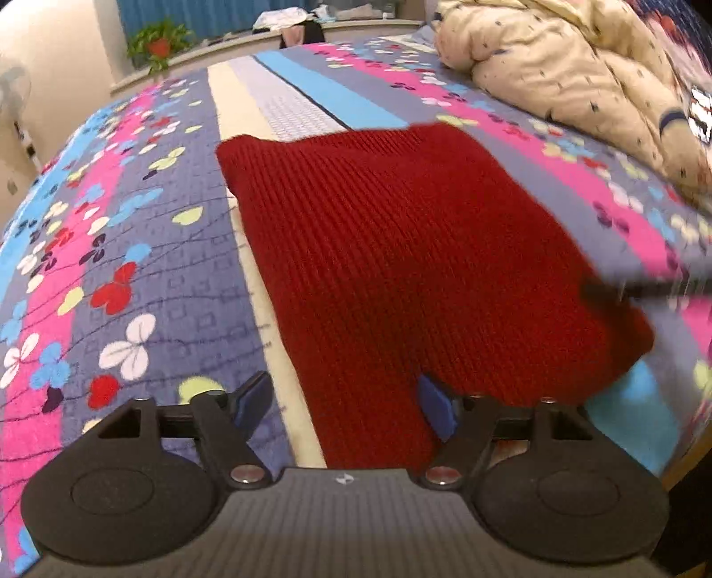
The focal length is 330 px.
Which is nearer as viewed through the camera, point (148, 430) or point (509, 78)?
point (148, 430)

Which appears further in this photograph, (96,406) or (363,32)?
(363,32)

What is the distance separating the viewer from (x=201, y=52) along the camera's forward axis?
135.8cm

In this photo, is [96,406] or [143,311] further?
[143,311]

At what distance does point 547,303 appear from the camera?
0.579ft

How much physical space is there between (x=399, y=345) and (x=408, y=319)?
0.053 feet

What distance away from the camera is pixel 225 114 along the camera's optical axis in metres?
0.593

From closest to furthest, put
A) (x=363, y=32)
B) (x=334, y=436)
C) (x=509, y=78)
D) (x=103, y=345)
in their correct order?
1. (x=334, y=436)
2. (x=103, y=345)
3. (x=509, y=78)
4. (x=363, y=32)

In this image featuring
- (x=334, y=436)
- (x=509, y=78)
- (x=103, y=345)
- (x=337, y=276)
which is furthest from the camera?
(x=509, y=78)

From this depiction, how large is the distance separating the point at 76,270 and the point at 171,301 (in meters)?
0.194

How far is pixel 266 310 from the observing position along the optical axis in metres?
0.261

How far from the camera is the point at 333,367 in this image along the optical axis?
0.162 metres

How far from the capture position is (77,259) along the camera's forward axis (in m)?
0.333

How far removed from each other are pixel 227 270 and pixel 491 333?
0.229 m

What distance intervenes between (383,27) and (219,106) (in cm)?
163.9

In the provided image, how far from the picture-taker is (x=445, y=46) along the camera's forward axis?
633 millimetres

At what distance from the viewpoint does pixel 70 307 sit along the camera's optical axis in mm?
280

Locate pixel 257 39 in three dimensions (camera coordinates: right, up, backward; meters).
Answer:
(-0.513, 1.479, -1.424)

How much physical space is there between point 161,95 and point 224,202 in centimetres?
90.3

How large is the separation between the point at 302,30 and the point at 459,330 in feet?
6.627

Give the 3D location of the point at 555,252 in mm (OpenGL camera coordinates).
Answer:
(143, 31, -194)

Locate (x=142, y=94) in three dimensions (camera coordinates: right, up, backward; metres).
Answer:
(-0.816, 0.806, -0.945)

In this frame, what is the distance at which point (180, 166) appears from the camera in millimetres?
453
